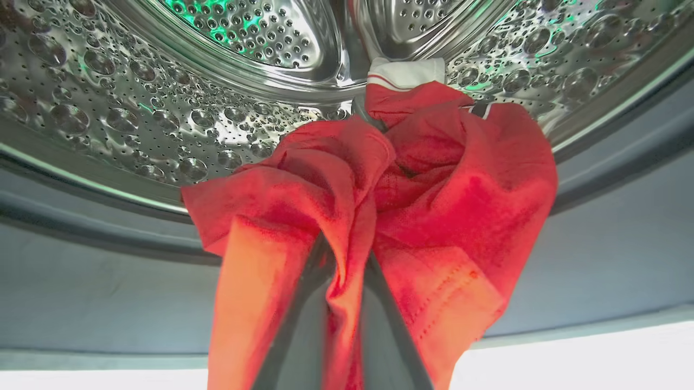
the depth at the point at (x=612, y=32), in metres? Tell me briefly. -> The estimated depth of the point at (x=612, y=32) from the camera is 0.223 metres.
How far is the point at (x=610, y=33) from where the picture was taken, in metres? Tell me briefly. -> The point at (x=610, y=33) sits 0.225 metres from the camera.
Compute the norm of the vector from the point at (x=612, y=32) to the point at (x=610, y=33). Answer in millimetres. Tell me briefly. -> Straight-line distance, the point at (x=612, y=32) to the point at (x=610, y=33): 2 millimetres.
